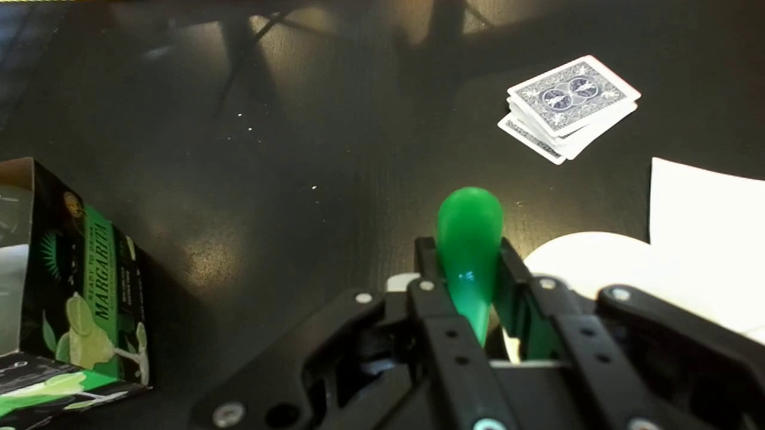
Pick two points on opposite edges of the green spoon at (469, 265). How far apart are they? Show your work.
Physical size ≈ 2.0 cm
Edges: (441, 262), (496, 268)
Apparent size = sqrt((496 - 441)^2 + (268 - 262)^2) = 55 px
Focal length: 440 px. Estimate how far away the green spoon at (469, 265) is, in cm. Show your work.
Depth = focal length * physical size / apparent size = 440 * 2.0 / 55 = 16.0 cm
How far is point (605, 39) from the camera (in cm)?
41.5
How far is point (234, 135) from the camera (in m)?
0.385
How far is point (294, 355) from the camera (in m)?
0.098
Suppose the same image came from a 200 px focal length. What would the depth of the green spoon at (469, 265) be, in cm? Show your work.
Depth = focal length * physical size / apparent size = 200 * 2.0 / 55 = 7.3 cm
